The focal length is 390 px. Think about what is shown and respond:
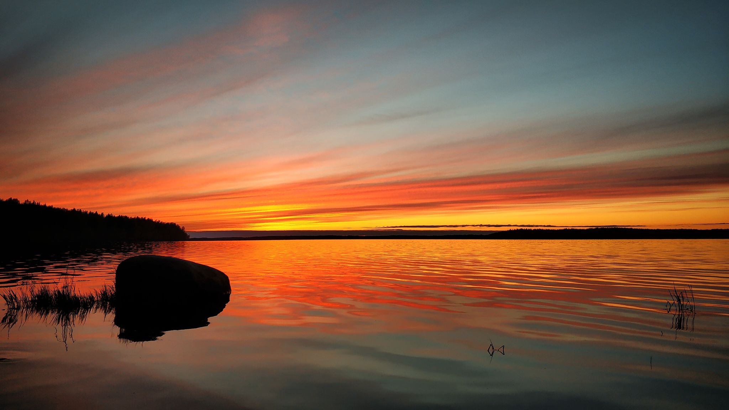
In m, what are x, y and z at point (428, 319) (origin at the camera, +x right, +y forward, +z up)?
(1.72, 10.47, -3.08)

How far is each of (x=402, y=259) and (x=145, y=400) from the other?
30151mm

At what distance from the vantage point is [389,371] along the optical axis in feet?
21.3

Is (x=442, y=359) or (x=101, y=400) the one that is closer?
(x=101, y=400)

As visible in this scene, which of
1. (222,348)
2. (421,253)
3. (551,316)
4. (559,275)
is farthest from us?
(421,253)

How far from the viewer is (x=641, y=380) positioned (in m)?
6.01

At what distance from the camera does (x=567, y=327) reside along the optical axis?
949 cm

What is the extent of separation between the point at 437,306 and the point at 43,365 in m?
9.64

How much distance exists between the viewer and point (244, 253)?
51812 mm

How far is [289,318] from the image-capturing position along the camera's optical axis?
10812 millimetres

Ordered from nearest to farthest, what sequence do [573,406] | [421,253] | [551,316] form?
[573,406], [551,316], [421,253]

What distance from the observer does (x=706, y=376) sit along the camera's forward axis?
20.2ft

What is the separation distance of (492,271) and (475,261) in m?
7.38

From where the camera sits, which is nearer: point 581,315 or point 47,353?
point 47,353

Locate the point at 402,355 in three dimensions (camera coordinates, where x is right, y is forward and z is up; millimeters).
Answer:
(726, 7445, -2873)

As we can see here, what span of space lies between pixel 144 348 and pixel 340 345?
3906 mm

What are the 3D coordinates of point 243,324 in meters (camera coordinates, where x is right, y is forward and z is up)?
(-3.12, 10.02, -3.08)

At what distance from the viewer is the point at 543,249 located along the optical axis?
5028cm

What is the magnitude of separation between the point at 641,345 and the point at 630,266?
2075cm

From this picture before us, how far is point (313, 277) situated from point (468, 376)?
15.7 meters

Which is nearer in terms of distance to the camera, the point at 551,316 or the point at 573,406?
the point at 573,406

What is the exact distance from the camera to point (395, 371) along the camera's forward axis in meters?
6.48

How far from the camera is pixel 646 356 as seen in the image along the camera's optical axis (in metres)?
7.24
